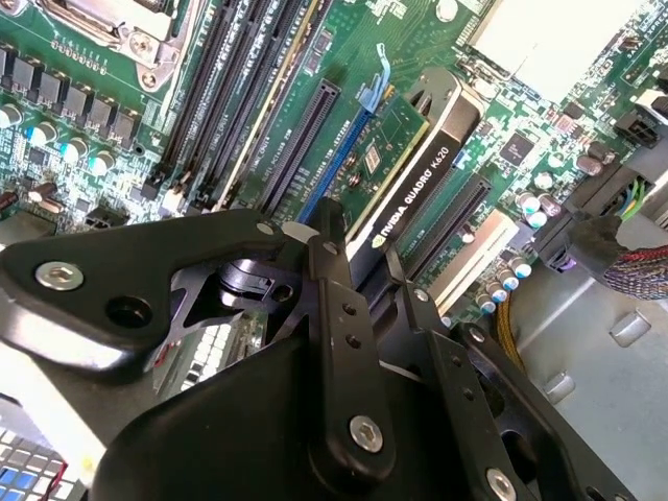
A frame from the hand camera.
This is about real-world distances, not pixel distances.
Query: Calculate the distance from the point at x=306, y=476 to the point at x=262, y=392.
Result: 0.6 inches.
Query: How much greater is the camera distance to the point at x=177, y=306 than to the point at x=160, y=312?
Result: 0.9 inches.
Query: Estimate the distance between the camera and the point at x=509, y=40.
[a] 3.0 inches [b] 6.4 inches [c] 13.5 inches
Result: b
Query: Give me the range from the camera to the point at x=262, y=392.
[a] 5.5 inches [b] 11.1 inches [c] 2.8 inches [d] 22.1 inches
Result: c
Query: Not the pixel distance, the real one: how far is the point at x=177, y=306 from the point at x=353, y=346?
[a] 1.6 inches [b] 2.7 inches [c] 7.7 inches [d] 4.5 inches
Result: a
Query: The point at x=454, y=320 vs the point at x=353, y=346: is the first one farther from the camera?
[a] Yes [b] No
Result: a
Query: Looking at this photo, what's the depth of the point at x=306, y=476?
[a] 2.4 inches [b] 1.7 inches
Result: a
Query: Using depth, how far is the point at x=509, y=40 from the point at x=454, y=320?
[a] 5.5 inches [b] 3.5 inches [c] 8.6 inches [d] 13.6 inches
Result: a
